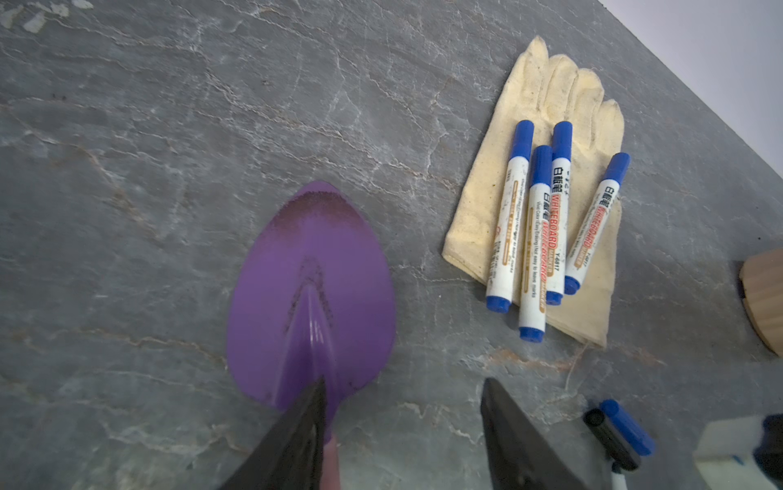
**Which way, right or left, should the glove be shifted to be centred horizontally in the image?**
left

**Is the 200 millimeters opening of the gripper wide enough for the purple trowel? Reply YES or NO.**
YES.

**For the glove to end up at the purple trowel, does it shift right or left?**
left

**can you tell me if the glove is down or up from the purple trowel in the picture?**
up

**When the purple trowel is moved over to the glove, does it end up farther from the camera or closer to it?**
farther

